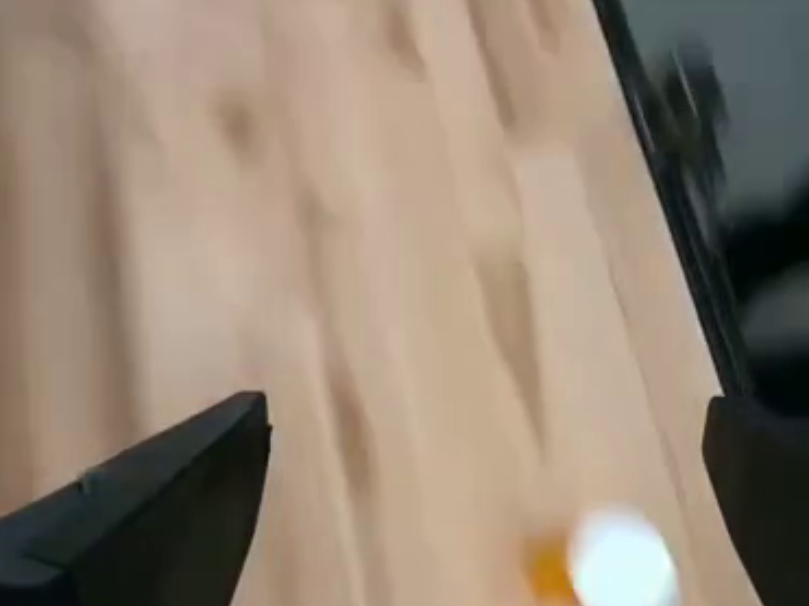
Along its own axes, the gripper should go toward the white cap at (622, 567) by 7.1 cm to the right and 16.1 cm down.
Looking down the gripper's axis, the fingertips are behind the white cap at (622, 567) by 15.9 cm.
